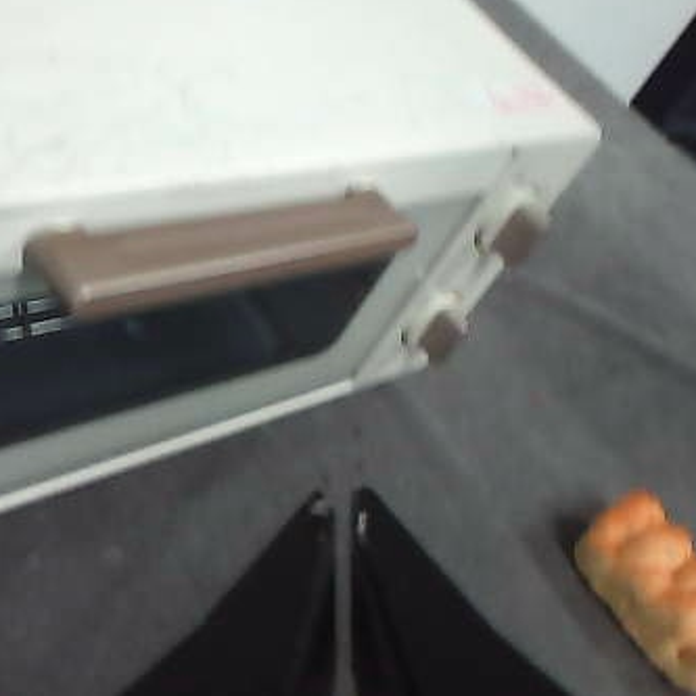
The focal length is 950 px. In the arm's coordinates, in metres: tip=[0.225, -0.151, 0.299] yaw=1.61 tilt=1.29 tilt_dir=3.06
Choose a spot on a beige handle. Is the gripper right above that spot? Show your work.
Beige handle: pixel (103, 274)
Where the gripper would land: below the picture
Gap right in the picture ≈ -0.041 m
Gap up in the picture ≈ 0.128 m
Picture right, in the arm's axes = (cos(yaw), sin(yaw)) = (cos(1.61), sin(1.61)) = (-0.039, 0.999)
Picture up, in the arm's axes = (-sin(yaw), cos(yaw)) = (-0.999, -0.039)
Move = gap right * picture right + gap up * picture up = -0.041 * (-0.039, 0.999) + 0.128 * (-0.999, -0.039) = (-0.126, -0.046) m
Target = tip + move = (0.225, -0.151) + (-0.126, -0.046) = (0.099, -0.197) m
Length of the move = sqrt((-0.126)^2 + (-0.046)^2) = 0.134 m
Lined up (within 0.02 m)? 0.134 >= 0.02, so no
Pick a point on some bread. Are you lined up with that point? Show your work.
Bread: pixel (692, 625)
Where the gripper would land: below the picture
Gap right in the picture ≈ 0.281 m
Gap up in the picture ≈ 0.191 m
Picture right, in the arm's axes = (cos(yaw), sin(yaw)) = (cos(1.61), sin(1.61)) = (-0.039, 0.999)
Picture up, in the arm's axes = (-sin(yaw), cos(yaw)) = (-0.999, -0.039)
Move = gap right * picture right + gap up * picture up = 0.281 * (-0.039, 0.999) + 0.191 * (-0.999, -0.039) = (-0.202, 0.273) m
Target = tip + move = (0.225, -0.151) + (-0.202, 0.273) = (0.023, 0.122) m
Length of the move = sqrt((-0.202)^2 + 0.273^2) = 0.340 m
Lined up (within 0.02 m)? 0.340 >= 0.02, so no
